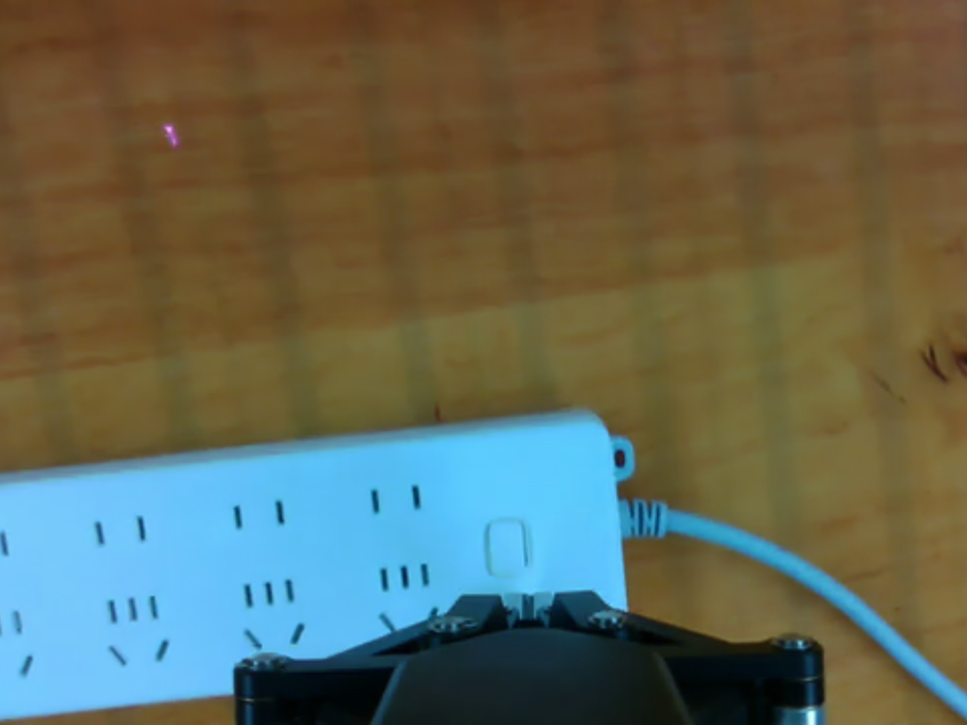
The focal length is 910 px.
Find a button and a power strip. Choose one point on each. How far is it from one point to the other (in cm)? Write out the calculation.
Button: at (510, 544), depth ≈ 28.4 cm
Power strip: at (246, 554), depth ≈ 28.0 cm
Offset in the image plane ≈ 8.1 cm
Depth offset = 28.4 - 28.0 = 0.4 cm
Straight-line distance = √(offset in the image plane² + depth offset²) = √(8.1² + 0.4²) = 8.1 cm
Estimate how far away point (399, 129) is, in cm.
29.3
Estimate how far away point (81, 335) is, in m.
0.296
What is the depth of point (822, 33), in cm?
29.7
